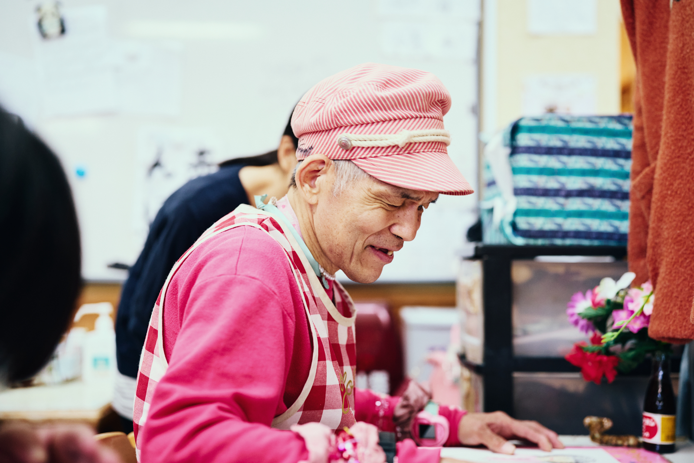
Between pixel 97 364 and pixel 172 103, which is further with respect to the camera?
pixel 172 103

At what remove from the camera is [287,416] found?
778 millimetres

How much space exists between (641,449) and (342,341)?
787 millimetres

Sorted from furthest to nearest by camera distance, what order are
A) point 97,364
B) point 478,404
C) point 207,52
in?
point 207,52
point 97,364
point 478,404

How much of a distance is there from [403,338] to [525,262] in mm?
1168

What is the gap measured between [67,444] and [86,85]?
2564mm

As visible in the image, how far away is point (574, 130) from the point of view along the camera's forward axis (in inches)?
56.2

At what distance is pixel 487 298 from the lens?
1380 mm

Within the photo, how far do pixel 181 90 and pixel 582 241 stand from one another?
1982mm

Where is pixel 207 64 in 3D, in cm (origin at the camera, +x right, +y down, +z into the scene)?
(-68, -82, 258)

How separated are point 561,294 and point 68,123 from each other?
2.38m

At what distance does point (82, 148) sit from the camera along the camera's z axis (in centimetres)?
259

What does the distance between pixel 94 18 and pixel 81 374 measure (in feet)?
5.51

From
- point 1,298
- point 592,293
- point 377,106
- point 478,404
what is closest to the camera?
point 1,298

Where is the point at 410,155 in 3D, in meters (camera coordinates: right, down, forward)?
(0.10, -0.12, 0.84)

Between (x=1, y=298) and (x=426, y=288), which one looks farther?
(x=426, y=288)

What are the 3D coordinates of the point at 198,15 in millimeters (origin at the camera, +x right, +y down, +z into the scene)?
(-723, -1046, 2572)

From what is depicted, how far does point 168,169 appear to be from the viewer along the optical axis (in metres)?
2.61

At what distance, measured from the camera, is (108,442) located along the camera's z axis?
104 cm

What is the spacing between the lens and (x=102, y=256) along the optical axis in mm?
2588

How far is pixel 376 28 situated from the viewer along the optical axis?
2553 mm

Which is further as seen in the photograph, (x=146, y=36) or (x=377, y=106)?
(x=146, y=36)

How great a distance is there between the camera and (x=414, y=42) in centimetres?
255
